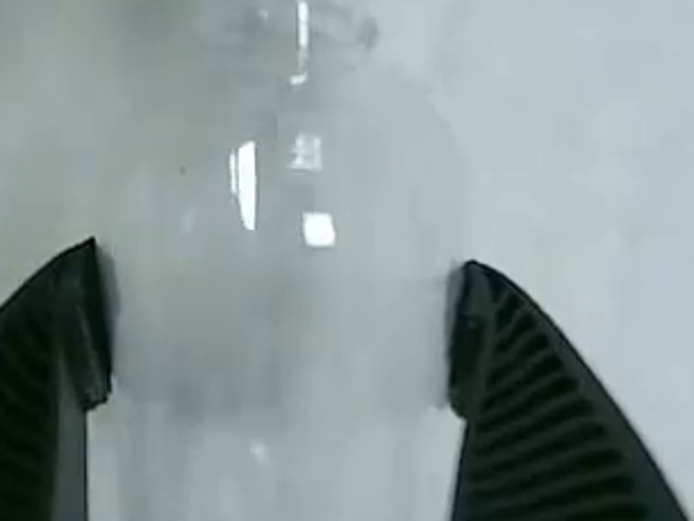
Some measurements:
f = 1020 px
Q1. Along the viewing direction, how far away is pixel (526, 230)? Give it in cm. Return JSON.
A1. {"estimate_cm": 16.0}

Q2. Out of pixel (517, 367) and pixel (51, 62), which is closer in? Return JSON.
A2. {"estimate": "pixel (517, 367)"}

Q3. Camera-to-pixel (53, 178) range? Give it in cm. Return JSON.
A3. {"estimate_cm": 15.9}

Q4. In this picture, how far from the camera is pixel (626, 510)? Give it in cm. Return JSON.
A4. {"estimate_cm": 9.5}

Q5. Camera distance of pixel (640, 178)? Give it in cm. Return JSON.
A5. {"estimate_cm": 15.5}

